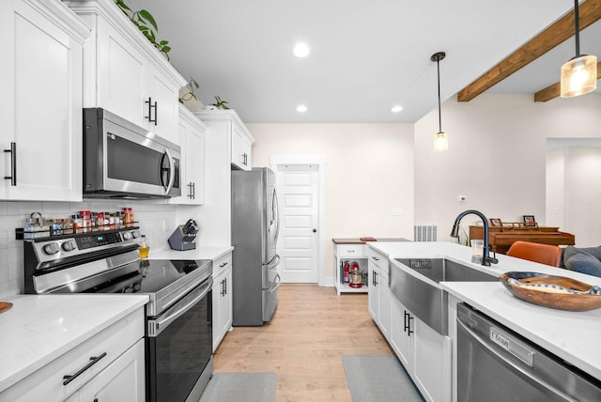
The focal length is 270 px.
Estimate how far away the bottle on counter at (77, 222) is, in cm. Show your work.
Edge pixels: (76, 213), (79, 233)
True size: about 11.3 cm
Apparent size = sqrt((79 - 76)^2 + (233 - 213)^2) = 20 px
Distance from the camera = focal length * true size / apparent size = 270 * 11.3 / 20 = 152.6 cm
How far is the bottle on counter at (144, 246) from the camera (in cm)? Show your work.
Edge pixels: (144, 234), (142, 258)
True size: about 19.6 cm
Apparent size = sqrt((144 - 142)^2 + (258 - 234)^2) = 24 px
Distance from the camera = focal length * true size / apparent size = 270 * 19.6 / 24 = 220.5 cm
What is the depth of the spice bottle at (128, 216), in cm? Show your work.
Edge pixels: (127, 207), (129, 226)
True size: about 14.8 cm
Apparent size = sqrt((129 - 127)^2 + (226 - 207)^2) = 19 px
Distance from the camera = focal length * true size / apparent size = 270 * 14.8 / 19 = 210.3 cm
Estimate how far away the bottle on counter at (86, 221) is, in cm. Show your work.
Edge pixels: (84, 210), (87, 232)
True size: about 13.4 cm
Apparent size = sqrt((87 - 84)^2 + (232 - 210)^2) = 22 px
Distance from the camera = focal length * true size / apparent size = 270 * 13.4 / 22 = 164.5 cm
